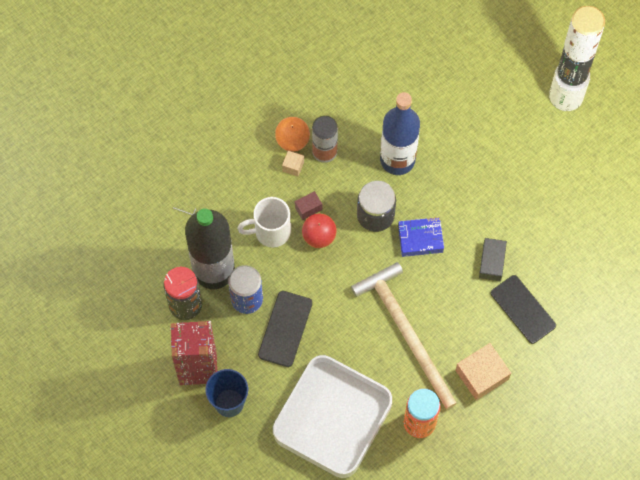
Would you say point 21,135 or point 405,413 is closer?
point 405,413

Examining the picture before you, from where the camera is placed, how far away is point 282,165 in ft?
12.22

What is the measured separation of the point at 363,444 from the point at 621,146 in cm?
86.0

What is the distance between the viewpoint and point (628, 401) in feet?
11.75

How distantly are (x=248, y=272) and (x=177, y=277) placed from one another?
14.4cm

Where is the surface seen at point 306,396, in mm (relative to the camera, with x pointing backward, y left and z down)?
(-3582, 27, 318)

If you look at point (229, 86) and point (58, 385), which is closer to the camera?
point (58, 385)

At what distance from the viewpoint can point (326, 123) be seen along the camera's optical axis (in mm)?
3650

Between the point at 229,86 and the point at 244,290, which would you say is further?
the point at 229,86

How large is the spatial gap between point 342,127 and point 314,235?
284mm

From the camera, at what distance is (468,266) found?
3.68 m

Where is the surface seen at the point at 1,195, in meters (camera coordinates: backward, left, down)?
(-3.739, 0.676, -0.094)

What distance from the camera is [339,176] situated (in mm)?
3754

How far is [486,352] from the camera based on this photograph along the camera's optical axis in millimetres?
3565

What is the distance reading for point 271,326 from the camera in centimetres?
362.8

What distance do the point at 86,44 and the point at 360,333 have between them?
891 millimetres

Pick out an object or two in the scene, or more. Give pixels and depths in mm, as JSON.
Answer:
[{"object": "can", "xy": [324, 139], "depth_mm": 3645}, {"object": "box", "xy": [420, 237], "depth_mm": 3675}]

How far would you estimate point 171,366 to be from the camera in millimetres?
3607
